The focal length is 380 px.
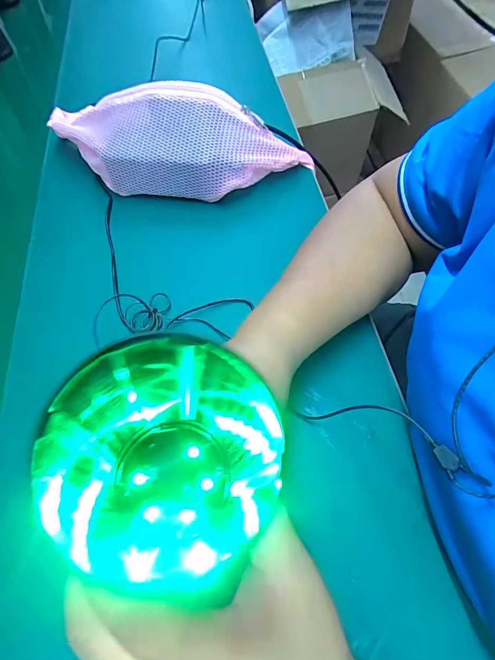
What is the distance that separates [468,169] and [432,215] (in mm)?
42

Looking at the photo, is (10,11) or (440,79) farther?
(440,79)

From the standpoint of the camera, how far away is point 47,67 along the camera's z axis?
0.80 m

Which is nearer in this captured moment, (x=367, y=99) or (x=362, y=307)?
(x=362, y=307)

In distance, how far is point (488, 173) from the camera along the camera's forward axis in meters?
0.22

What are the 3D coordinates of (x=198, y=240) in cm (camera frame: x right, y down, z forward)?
(-5.8, -10.6, 44.5)

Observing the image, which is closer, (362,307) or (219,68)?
(362,307)

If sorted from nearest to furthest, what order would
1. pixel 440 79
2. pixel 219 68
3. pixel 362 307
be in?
pixel 362 307
pixel 219 68
pixel 440 79

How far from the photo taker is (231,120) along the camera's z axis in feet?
1.39

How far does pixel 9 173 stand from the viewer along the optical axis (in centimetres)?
70.6

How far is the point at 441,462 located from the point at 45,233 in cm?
44.9

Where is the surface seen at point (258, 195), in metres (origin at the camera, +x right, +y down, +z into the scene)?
(0.013, -0.160, 0.447)

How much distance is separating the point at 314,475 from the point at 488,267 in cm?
19.0

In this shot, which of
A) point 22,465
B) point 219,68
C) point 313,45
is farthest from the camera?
point 313,45

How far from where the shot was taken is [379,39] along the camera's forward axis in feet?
3.36

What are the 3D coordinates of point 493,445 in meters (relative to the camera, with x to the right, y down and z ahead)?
(0.134, 0.063, 0.204)

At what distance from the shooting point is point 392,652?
9.54 inches

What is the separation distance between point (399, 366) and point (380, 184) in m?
0.20

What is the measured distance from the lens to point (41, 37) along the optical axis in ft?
2.89

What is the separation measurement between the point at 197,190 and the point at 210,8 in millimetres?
575

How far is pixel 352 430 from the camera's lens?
30.5cm

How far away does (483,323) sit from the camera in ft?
0.69

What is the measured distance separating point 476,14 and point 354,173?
60.5cm
